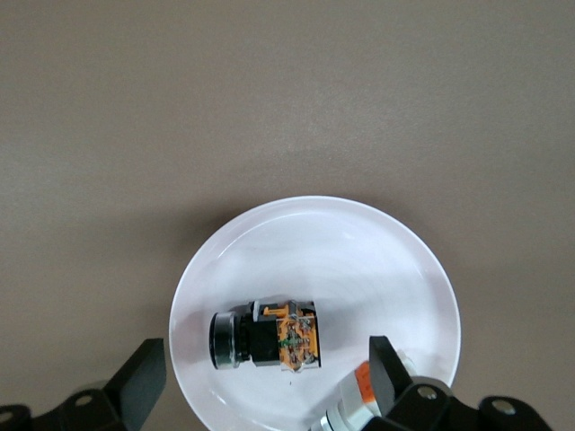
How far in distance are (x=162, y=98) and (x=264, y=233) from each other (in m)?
0.109

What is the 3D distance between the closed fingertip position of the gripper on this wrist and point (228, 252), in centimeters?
7.6

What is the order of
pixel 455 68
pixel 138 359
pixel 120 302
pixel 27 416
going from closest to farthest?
pixel 27 416, pixel 138 359, pixel 455 68, pixel 120 302

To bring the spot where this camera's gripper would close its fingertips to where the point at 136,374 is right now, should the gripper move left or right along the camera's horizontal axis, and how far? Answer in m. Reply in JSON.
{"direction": "left", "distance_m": 0.043}

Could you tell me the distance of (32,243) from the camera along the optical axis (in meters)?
0.233

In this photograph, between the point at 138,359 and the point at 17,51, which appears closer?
the point at 138,359

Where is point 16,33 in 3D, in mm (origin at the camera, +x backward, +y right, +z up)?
(-218, -172, 116)

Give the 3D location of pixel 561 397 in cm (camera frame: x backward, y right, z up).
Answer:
(-24.0, 18.8, -12.5)

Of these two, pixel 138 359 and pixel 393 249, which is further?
pixel 393 249

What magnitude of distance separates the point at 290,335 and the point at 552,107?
21.8 centimetres

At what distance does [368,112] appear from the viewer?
220mm

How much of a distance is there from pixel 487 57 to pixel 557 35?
0.043 meters

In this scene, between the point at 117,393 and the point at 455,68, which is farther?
the point at 455,68

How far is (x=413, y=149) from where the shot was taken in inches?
8.76

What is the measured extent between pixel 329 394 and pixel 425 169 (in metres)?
0.165

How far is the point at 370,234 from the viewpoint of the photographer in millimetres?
222

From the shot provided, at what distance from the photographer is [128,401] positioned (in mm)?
116

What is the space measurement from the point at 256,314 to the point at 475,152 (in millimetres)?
173

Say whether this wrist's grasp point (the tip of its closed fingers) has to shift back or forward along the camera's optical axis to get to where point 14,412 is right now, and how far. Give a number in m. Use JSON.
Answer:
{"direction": "back", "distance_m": 0.066}

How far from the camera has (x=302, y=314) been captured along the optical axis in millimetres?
218

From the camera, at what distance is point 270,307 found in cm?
22.6

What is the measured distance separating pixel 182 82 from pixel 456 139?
17.9 cm

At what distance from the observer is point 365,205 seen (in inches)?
8.41

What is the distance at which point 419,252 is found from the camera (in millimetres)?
219

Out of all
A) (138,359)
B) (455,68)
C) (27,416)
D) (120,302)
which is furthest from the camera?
(120,302)

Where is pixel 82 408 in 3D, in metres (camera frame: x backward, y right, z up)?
(-0.099, -0.060, -0.055)

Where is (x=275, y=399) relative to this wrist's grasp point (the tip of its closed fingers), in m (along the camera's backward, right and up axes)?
(-0.074, 0.001, -0.066)
